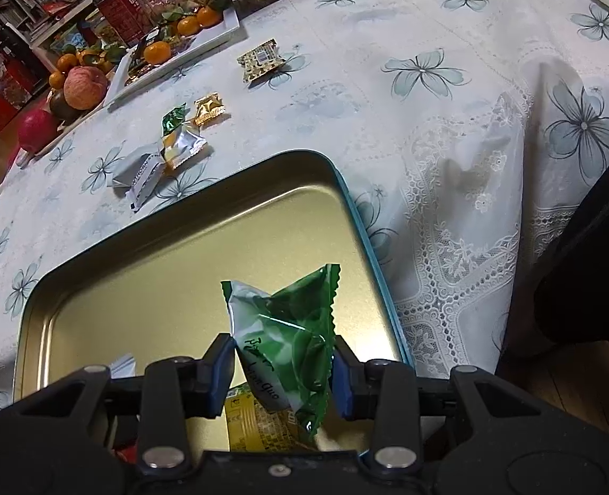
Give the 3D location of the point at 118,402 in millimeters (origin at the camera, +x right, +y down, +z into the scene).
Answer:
(-43, 37, 81)

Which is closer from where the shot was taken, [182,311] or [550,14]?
[182,311]

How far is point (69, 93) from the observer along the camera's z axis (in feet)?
1.796

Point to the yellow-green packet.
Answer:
(262, 424)

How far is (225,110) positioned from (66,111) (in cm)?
39.7

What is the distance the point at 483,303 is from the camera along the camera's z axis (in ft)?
0.767

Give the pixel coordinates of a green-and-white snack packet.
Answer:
[287,339]

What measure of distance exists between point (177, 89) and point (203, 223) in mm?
282

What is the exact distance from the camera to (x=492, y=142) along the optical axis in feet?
0.828

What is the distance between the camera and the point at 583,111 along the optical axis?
230mm

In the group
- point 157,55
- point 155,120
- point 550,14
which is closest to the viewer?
point 550,14

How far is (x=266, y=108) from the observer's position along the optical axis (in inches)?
14.96

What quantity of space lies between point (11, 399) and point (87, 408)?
0.481 m

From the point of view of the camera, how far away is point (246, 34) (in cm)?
51.3

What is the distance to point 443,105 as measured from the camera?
11.24 inches

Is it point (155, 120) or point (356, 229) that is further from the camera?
point (155, 120)

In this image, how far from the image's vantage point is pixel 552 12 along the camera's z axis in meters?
0.312

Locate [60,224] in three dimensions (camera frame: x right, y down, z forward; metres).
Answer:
(-0.303, -0.029, 0.426)

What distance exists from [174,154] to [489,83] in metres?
0.303
